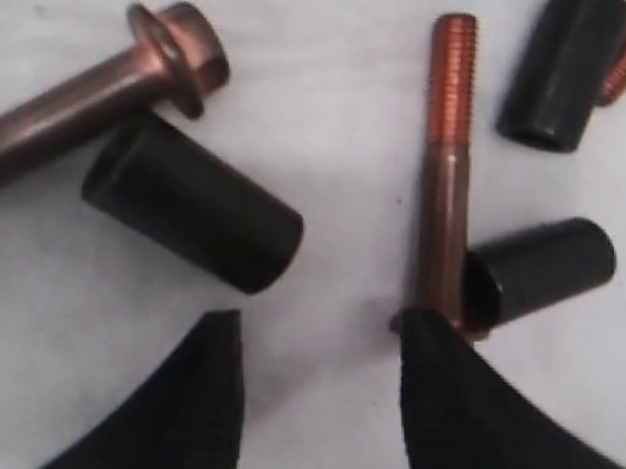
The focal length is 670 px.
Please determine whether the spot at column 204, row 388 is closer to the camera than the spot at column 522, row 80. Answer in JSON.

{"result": true}

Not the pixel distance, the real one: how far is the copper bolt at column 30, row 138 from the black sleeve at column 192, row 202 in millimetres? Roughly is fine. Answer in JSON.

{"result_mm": 27}

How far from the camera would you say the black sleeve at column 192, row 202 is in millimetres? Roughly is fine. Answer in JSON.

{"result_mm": 111}

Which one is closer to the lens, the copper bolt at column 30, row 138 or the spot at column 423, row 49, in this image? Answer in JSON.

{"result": "copper bolt at column 30, row 138"}

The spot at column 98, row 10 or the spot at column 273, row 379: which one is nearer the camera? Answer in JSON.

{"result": "spot at column 98, row 10"}

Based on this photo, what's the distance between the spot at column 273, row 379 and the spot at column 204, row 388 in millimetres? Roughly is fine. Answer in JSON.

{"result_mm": 49}

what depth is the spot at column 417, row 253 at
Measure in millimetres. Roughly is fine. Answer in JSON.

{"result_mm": 149}

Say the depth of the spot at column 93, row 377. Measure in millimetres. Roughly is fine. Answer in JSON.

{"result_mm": 123}

